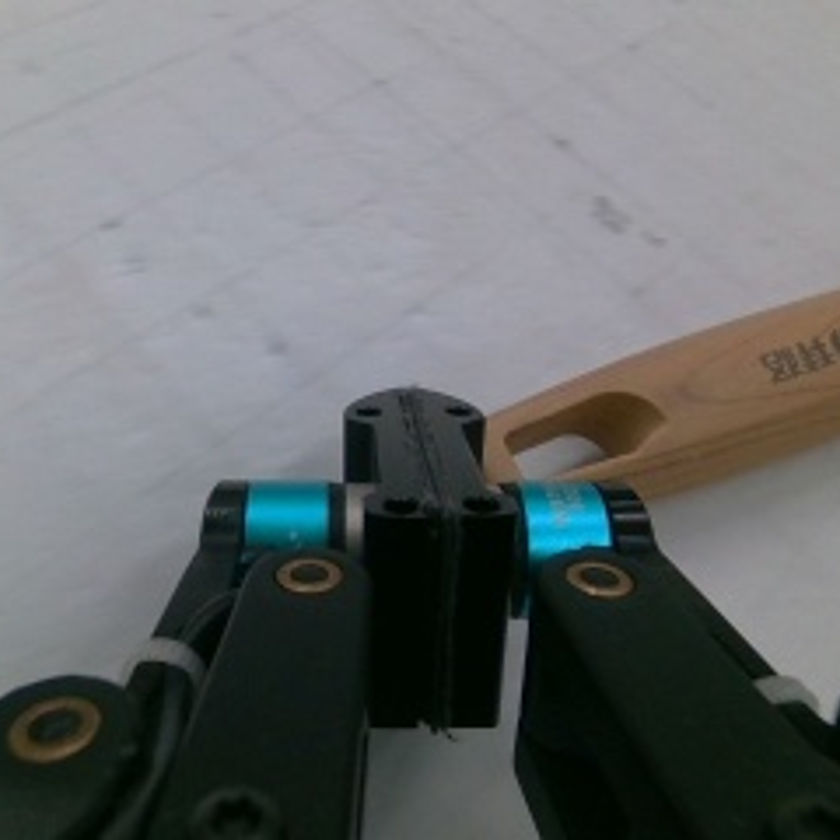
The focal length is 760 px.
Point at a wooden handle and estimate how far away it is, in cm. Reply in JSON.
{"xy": [750, 390], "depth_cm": 11.5}
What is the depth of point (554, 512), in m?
0.08
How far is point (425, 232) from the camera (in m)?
0.15
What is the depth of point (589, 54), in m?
0.18
